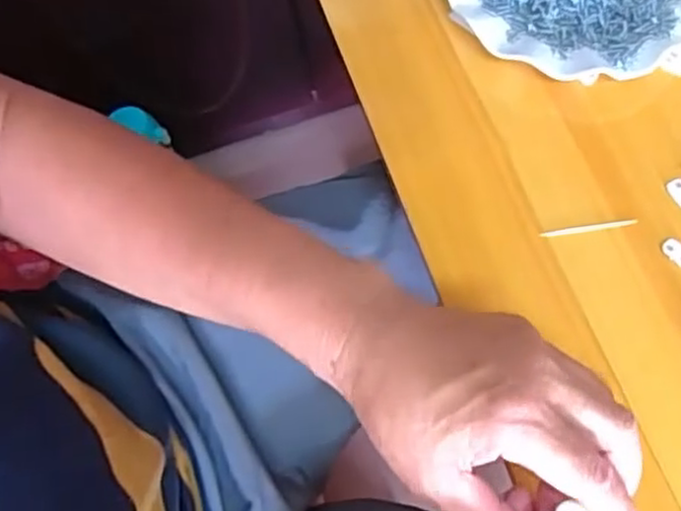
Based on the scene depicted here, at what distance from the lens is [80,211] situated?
0.362m

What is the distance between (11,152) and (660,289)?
1.155 ft

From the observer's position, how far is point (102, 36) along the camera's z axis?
32.16 inches

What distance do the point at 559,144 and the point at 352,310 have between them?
209mm

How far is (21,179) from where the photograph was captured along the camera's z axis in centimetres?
35.9

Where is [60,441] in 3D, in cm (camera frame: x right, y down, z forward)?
(-13.2, 9.0, 37.0)

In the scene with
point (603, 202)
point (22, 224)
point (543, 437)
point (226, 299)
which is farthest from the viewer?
point (603, 202)

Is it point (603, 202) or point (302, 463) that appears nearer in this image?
point (603, 202)

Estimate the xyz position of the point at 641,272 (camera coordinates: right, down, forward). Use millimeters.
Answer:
(181, 10, 405)

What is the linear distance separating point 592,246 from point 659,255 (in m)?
0.040

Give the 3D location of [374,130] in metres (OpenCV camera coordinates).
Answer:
(0.025, -0.081, 0.462)

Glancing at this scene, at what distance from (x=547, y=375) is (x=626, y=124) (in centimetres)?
24.6

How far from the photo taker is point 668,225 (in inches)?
16.33

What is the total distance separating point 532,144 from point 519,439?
0.757 feet

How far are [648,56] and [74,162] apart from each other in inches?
13.64

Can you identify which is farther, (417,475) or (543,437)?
(417,475)

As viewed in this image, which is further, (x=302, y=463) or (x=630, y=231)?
(x=302, y=463)

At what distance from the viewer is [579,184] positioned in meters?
0.435

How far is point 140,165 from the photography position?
1.216ft

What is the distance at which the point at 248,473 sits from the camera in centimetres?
46.4

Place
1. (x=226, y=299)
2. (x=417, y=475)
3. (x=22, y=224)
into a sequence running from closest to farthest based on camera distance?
(x=417, y=475), (x=226, y=299), (x=22, y=224)

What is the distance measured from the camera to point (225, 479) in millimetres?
461

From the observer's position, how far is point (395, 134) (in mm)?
456
